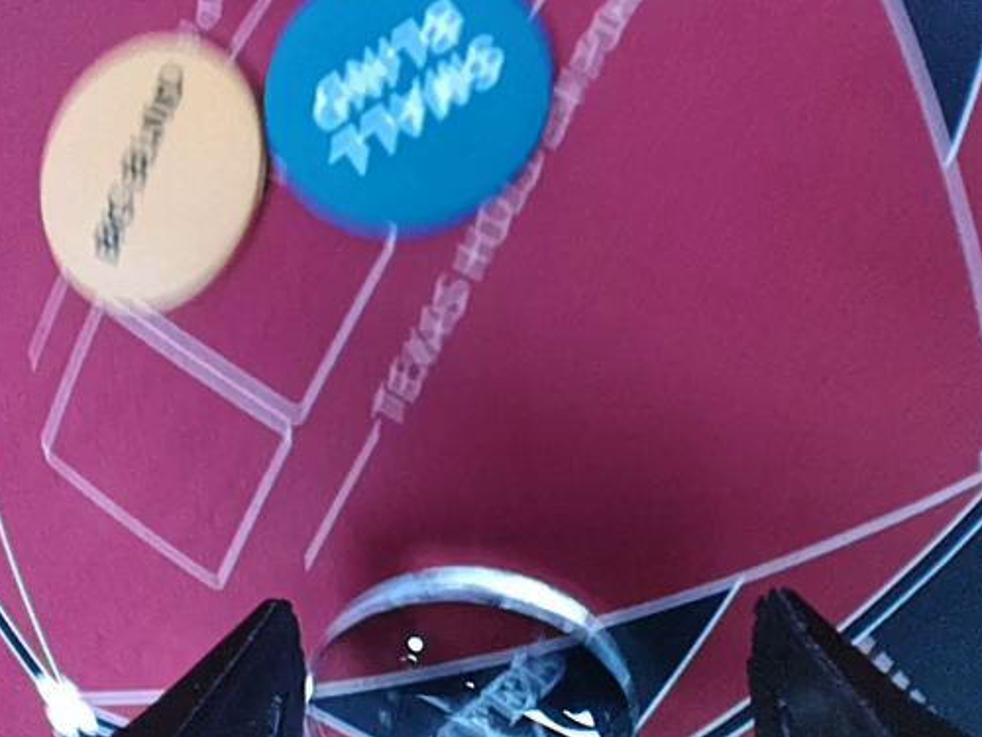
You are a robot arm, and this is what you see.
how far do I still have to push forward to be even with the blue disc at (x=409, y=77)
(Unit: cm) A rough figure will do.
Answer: 5 cm forward.
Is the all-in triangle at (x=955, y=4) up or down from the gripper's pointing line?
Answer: To aim directly at the all-in triangle at (x=955, y=4), the end effector must shift, in its own frame, up.
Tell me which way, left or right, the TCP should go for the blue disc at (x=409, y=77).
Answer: That's left.
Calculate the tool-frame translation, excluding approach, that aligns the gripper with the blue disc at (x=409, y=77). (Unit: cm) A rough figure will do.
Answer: In the gripper's own frame, pointing the fingers straight at the blue disc at (x=409, y=77) calls for a shift of 2 cm to the left and 7 cm up.
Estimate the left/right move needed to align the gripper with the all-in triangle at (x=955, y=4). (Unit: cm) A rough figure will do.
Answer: For the all-in triangle at (x=955, y=4): 9 cm to the right.
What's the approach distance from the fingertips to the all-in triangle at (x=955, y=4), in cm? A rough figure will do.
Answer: Estimated 6 cm.
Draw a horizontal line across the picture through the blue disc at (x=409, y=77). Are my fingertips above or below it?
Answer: The fingertips appear below the blue disc at (x=409, y=77) in the picture.
